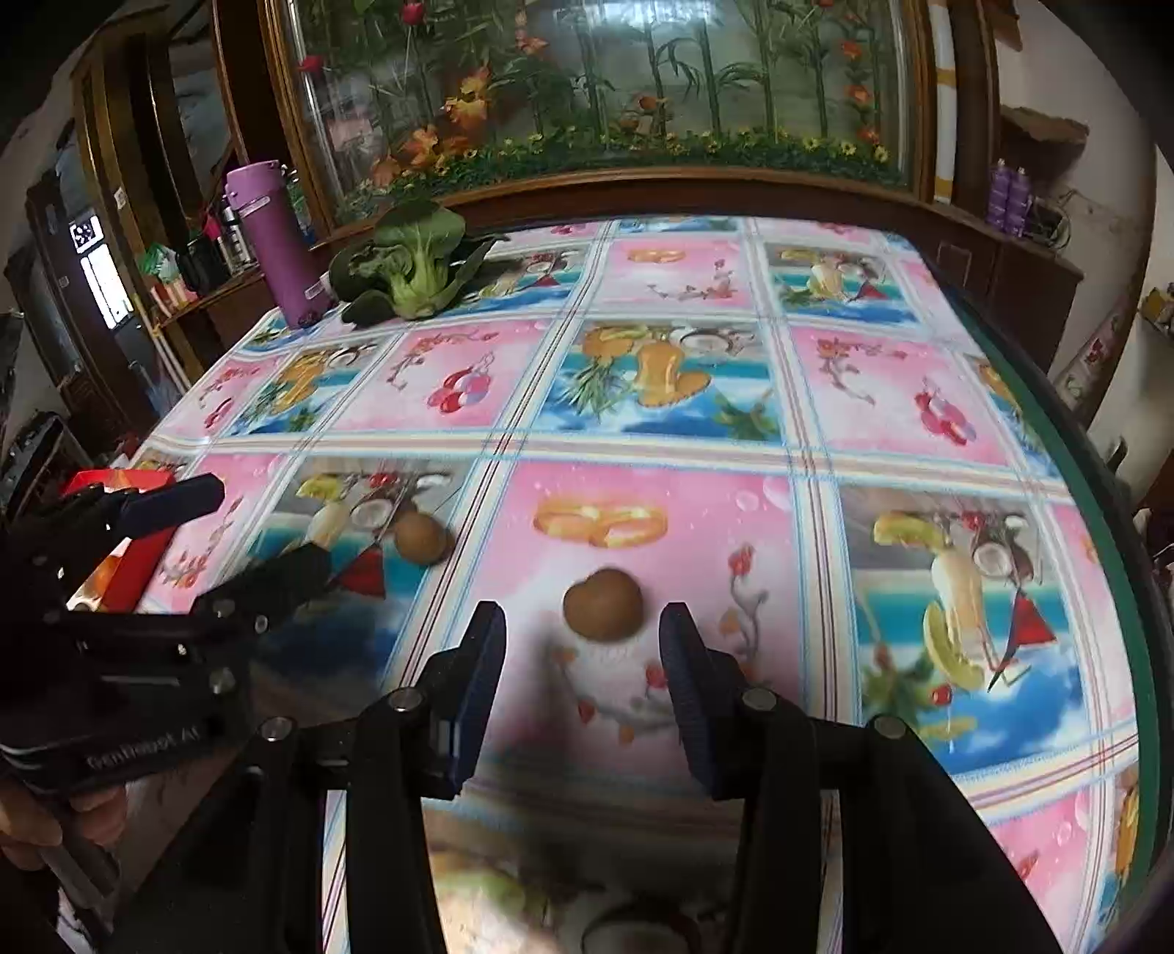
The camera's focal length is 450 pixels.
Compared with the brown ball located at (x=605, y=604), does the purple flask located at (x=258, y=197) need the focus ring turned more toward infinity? yes
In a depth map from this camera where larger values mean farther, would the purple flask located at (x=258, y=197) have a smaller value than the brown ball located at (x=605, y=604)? no
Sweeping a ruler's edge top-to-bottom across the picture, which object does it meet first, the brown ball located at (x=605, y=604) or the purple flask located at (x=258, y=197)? the purple flask
